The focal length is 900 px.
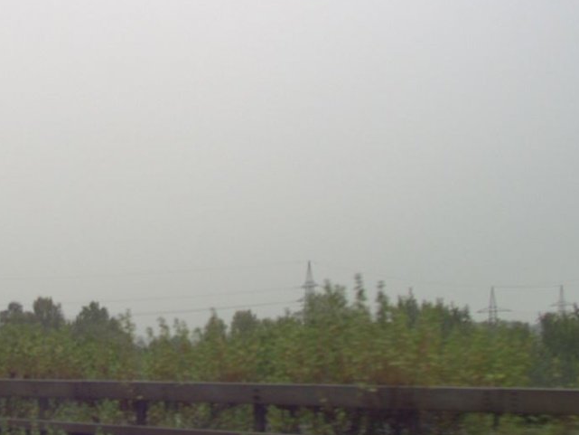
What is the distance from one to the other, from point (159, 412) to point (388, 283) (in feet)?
10.4

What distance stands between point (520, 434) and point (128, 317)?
370cm

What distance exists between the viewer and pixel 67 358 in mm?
11545

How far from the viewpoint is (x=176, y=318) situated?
868 cm

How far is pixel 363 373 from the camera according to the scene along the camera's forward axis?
950 cm

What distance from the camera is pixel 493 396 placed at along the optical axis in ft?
23.4

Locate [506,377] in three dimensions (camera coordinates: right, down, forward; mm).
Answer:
(1690, 1271, 7845)

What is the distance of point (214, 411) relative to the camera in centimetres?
855

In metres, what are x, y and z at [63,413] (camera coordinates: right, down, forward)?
(-2.38, 2.03, 9.36)

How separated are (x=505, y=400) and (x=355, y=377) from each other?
1.60m

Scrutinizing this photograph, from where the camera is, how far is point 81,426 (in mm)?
8576

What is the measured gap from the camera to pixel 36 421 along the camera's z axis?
903cm

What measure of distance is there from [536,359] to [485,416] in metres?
1.53

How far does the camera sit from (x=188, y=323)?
28.1 ft

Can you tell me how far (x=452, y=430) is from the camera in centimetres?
778

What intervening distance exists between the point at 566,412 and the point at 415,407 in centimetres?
99

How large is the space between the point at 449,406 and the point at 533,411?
22.5 inches

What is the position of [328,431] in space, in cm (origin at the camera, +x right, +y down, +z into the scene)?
(38, 205, 914)
